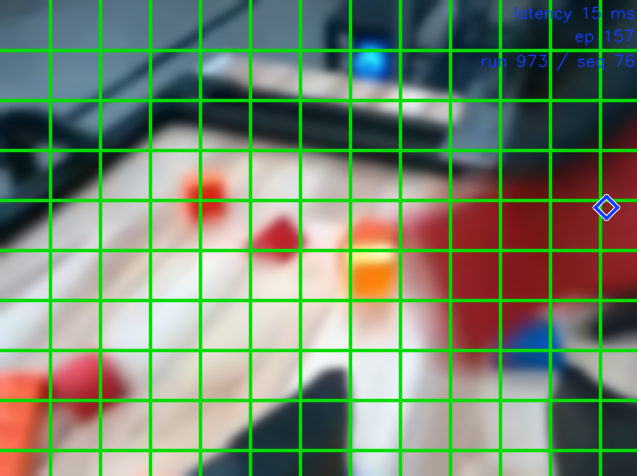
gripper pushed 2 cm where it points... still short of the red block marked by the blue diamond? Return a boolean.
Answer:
False
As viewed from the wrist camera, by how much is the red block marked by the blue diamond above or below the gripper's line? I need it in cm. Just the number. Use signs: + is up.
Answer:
+3.4
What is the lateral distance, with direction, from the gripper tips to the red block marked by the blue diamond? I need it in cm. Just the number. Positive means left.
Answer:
-2.8
